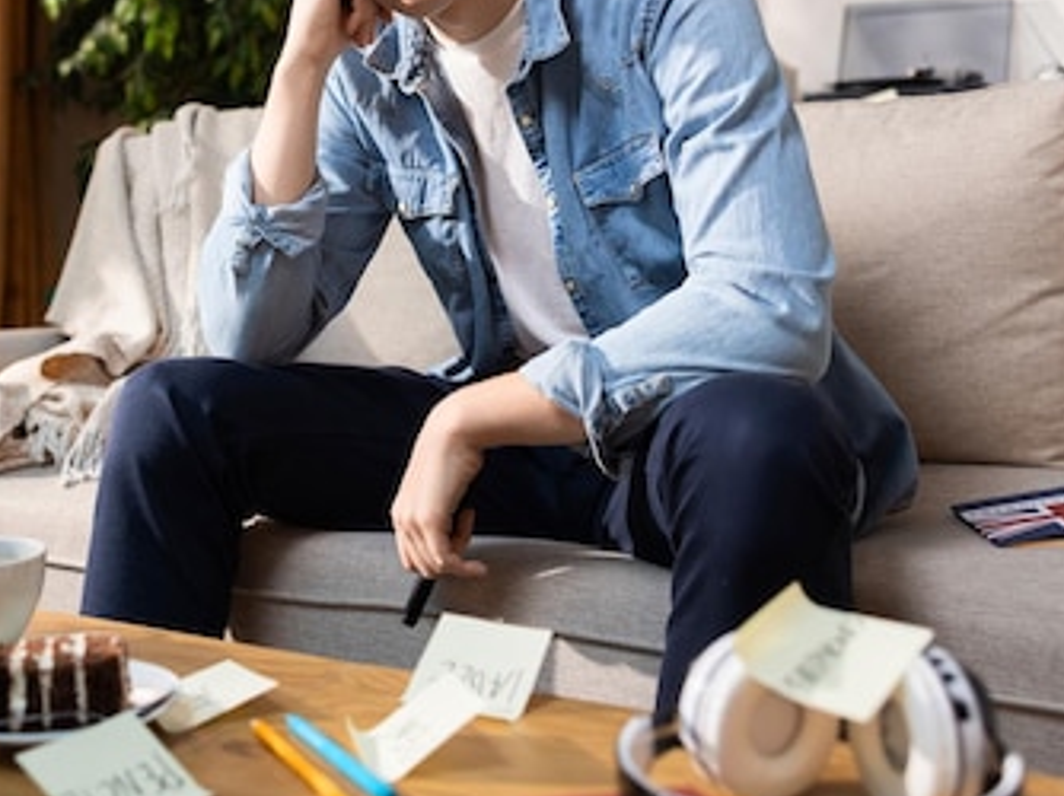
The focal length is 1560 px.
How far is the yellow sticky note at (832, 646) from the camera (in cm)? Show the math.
Edge pixels: (741, 624), (902, 679)
Actual size ≈ 7.0 cm
Size in pixels = √((902 − 741)² + (679 − 624)²) = 170 px
Depth = focal length × actual size / size in pixels = 1560 × 7.0 / 170 = 64.2 cm
